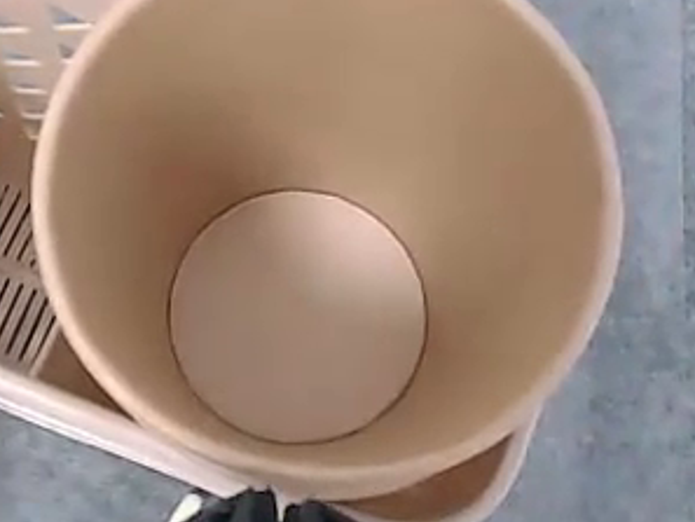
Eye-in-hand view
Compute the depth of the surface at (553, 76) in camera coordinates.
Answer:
About 142 millimeters.
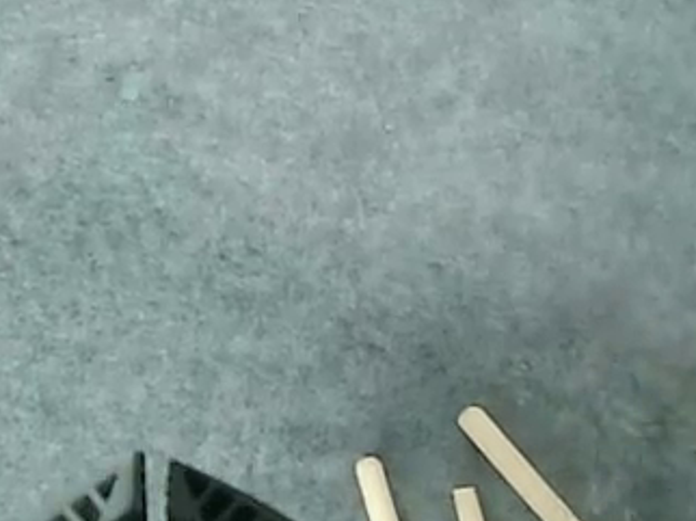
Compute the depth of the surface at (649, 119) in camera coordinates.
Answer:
About 226 millimeters.
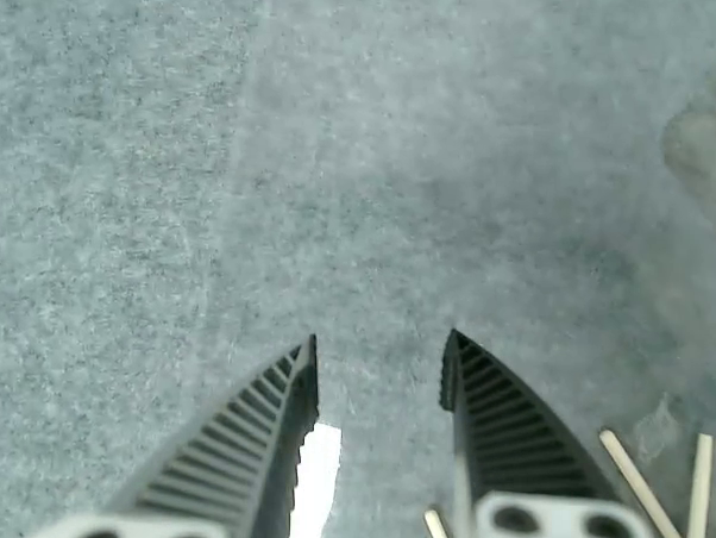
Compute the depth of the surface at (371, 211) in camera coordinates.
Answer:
About 236 millimeters.
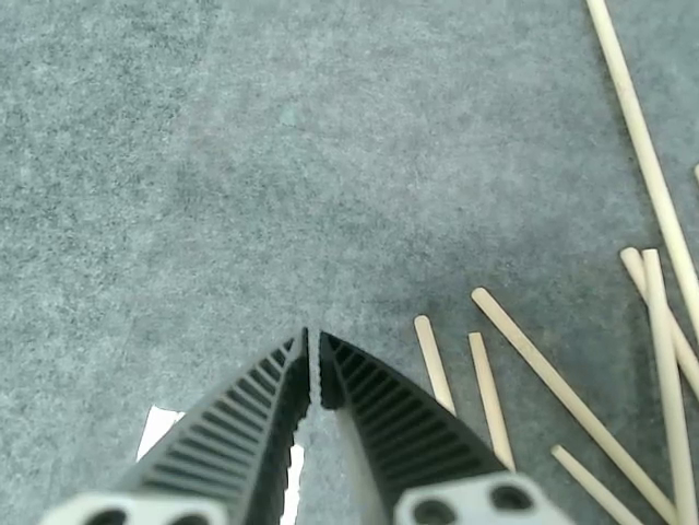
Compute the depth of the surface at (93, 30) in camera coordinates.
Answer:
About 214 millimeters.
